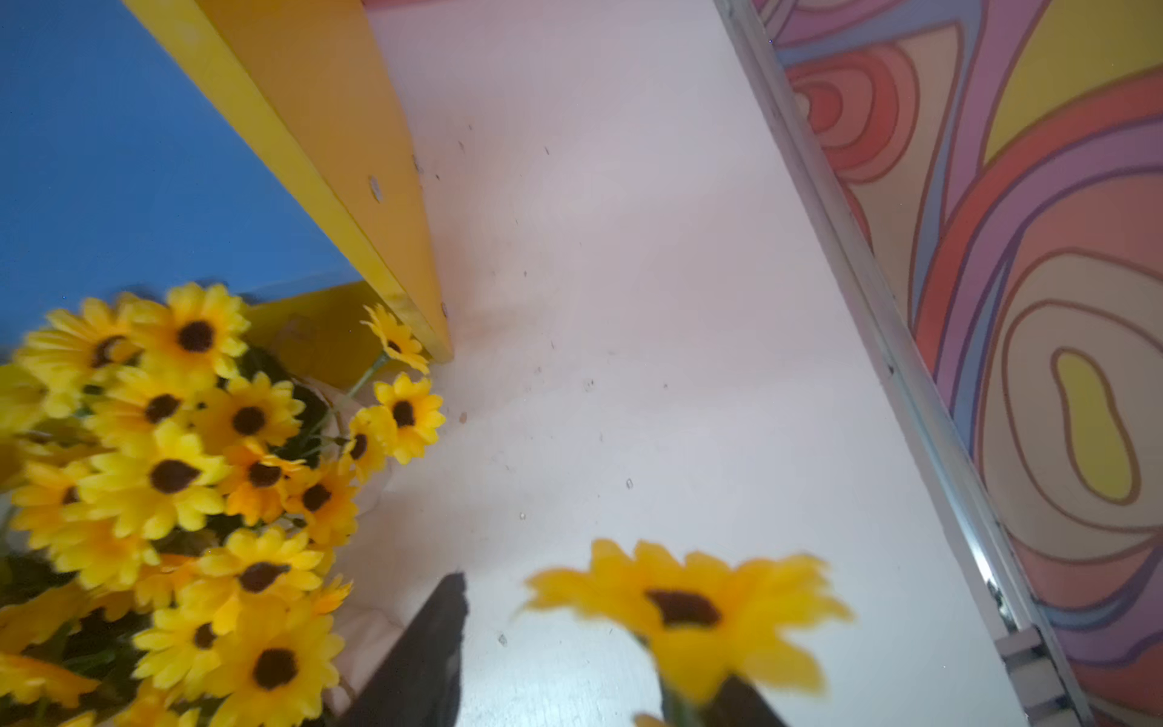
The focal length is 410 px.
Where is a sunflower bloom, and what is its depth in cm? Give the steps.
Pixel: (414, 407)
Endpoints: (402, 374), (424, 452)
Size in the image = sqrt((424 - 402)^2 + (452 - 374)^2) = 81 px
Physical size: about 3.6 cm
Distance = focal length * physical size / size in the image = 410 * 3.6 / 81 = 18.2 cm
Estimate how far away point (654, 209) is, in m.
0.352
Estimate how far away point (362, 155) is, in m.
0.177
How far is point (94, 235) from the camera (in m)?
0.170
